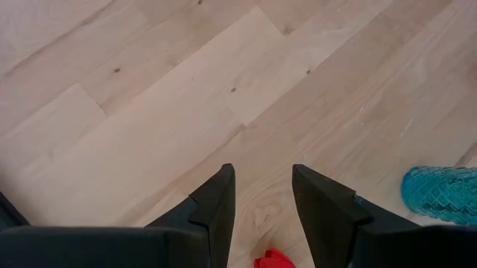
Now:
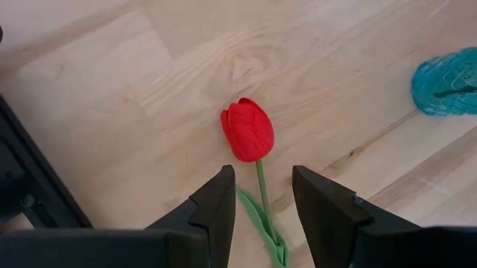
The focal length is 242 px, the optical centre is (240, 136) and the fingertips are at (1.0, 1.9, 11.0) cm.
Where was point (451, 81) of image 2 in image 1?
[436, 196]
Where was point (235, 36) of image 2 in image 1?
[252, 191]
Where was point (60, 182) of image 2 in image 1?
out of view
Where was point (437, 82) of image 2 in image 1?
[425, 193]
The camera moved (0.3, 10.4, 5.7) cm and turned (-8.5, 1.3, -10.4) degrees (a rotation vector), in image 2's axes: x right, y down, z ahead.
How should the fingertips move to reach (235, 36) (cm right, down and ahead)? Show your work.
Same point in image 1: (252, 191)
Lens distortion: small
Corrected for the turn = (252, 191) rotated by (8.5, -1.3, 10.4) degrees = (240, 155)
Shift in y = 155 - 36 = 119 px
Pixels from centre = 155 - 136 = 19 px
Depth = (focal length * move down - pixels from centre * move ahead) / shift = (242 * 10.4 - 19 * 5.7) / 119 = (2516.8 - 108.3) / 119 = 2408.5 / 119 = 20.2 cm
Right of the camera = (x - centre x) * depth / focal length = (235 - 240) * 20.2 / 242 = -0.4 cm
Down from the camera = (y - centre y) * depth / focal length = (36 - 136) * 20.2 / 242 = -8.3 cm
Offset = (right, down, depth) - fingertips = (-0.4, -8.3, 20.2) - (1.0, 1.9, 11.0) = (-1.4, -10.2, 9.2) cm
Between the fingers? no
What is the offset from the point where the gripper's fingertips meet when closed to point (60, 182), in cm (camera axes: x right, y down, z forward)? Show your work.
Same point in image 1: out of view, so can't triangulate
Estimated depth ~ 18.3 cm
Right of the camera ~ -13.8 cm
Down from the camera ~ 3.5 cm
Offset = (right, down, depth) - fingertips = (-13.8, 3.5, 18.3) - (1.0, 1.9, 11.0) = (-14.8, 1.6, 7.3) cm
Between the fingers? no
